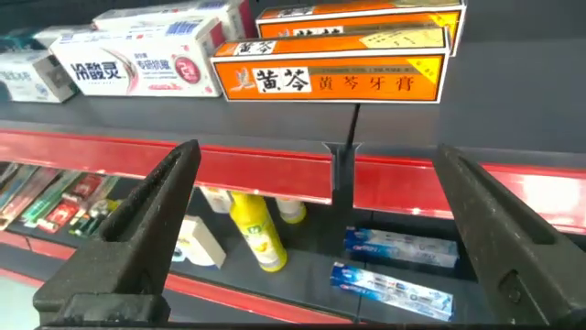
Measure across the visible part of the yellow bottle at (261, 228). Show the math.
True size ≈ 5.5 cm
Edge pixels: (243, 236), (273, 223)
Size in the image = √((273 - 243)² + (236 - 223)²) = 33 px
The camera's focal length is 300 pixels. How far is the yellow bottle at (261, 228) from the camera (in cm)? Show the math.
Depth = focal length · true size / size in the image = 300 · 5.5 / 33 = 50.0 cm
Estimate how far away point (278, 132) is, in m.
0.246
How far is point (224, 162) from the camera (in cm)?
25.9
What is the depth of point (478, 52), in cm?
27.7
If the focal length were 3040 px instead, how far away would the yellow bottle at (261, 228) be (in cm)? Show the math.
Depth = focal length · true size / size in the image = 3040 · 5.5 / 33 = 506.7 cm
